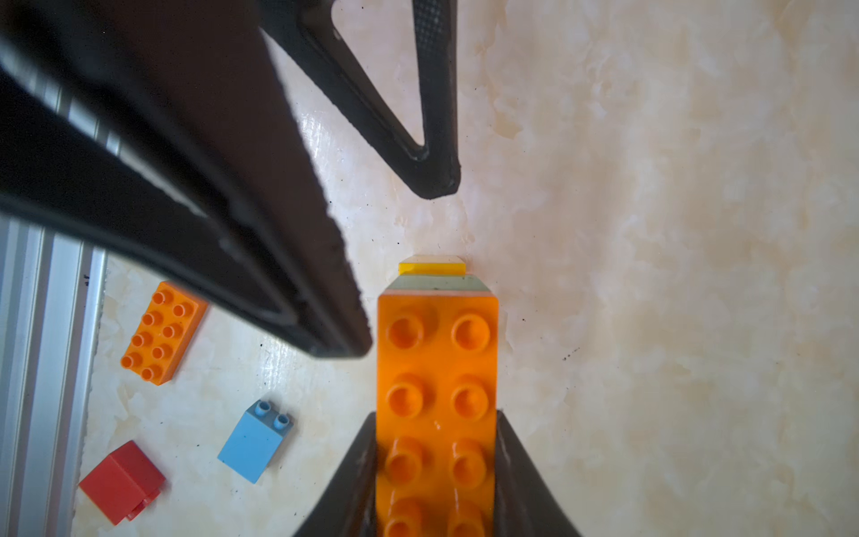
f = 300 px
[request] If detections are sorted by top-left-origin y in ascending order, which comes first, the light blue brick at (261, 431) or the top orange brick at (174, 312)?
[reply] the top orange brick
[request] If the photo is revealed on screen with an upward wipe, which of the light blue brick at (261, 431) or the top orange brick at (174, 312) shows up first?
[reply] the light blue brick
